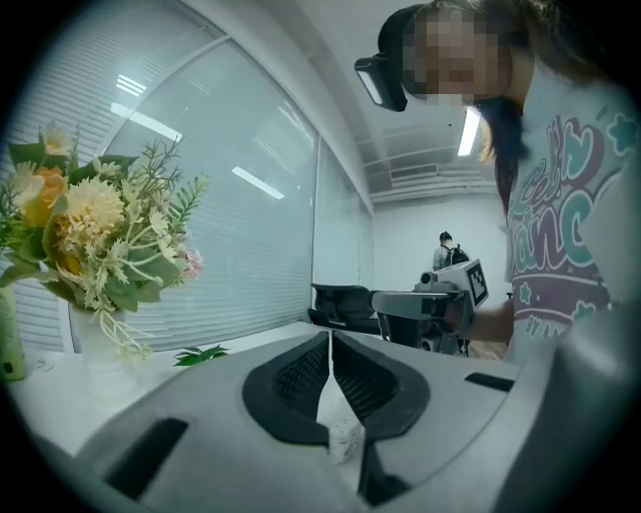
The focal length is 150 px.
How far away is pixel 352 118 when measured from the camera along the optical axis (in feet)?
6.062

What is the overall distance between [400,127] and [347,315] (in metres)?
2.751

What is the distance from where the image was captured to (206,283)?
43.3 cm

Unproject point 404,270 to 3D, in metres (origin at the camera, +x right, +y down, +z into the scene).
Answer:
(1.447, 0.241, 2.618)

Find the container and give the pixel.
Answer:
(343,438)

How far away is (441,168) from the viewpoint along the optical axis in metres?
2.140

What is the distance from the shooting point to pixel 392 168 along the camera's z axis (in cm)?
264.5

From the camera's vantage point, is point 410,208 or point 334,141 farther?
point 410,208

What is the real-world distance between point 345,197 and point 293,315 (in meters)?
1.388

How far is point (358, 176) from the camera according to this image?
84.31 inches

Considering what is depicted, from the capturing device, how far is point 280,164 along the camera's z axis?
2.505 feet

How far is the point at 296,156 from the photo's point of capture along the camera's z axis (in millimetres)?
894

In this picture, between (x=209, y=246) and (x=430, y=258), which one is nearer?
(x=209, y=246)

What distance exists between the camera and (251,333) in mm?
566

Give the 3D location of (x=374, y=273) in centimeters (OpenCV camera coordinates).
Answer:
(88.5, 29.5, 270.4)

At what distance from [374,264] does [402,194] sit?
1.437 m

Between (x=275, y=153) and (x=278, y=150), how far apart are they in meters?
0.041

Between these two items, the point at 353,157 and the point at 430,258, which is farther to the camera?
the point at 430,258
